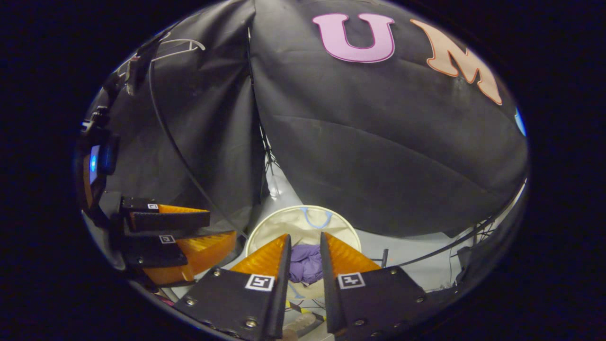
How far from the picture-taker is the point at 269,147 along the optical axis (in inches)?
31.80

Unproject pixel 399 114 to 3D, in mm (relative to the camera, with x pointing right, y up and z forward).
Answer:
(298, 212, 373)

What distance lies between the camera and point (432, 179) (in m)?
0.42

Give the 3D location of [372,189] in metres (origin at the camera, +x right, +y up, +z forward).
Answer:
(0.293, -0.074, 0.605)

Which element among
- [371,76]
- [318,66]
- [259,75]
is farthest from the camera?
[259,75]

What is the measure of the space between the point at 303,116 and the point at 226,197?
567 millimetres

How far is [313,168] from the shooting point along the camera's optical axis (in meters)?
0.70

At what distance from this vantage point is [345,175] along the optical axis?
63.0 centimetres

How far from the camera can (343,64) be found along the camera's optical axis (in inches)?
14.05

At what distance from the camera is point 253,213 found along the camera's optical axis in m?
0.95

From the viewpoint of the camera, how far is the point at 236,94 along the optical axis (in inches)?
20.52

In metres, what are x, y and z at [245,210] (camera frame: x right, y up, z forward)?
(-0.348, -0.243, 0.831)

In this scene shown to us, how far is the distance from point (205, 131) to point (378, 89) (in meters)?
0.64

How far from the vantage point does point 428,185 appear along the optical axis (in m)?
0.44

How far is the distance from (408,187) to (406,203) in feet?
0.36

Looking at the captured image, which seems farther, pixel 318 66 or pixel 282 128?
pixel 282 128

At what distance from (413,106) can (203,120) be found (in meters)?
0.73

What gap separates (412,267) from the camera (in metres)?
0.64

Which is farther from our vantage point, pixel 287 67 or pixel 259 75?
pixel 259 75

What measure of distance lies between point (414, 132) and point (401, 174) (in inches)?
7.33

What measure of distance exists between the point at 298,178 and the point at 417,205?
2.013 ft

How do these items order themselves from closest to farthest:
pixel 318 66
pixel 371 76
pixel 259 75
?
pixel 371 76 → pixel 318 66 → pixel 259 75

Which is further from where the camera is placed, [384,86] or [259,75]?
[259,75]
